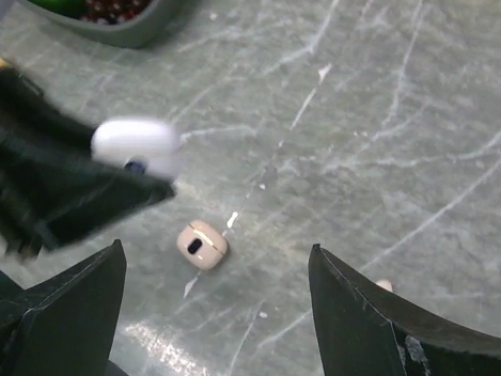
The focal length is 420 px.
I'm about to grab the white earbud. How wide is it? Tell me briefly. Answer: Roughly 3.2 centimetres.
How long would the white earbud be if I held it up to a ruler? Tell me briefly. Answer: Approximately 5.0 centimetres.
Compute the depth of the white earbud in camera coordinates. Tell me briefly. Answer: 25.0 centimetres from the camera.
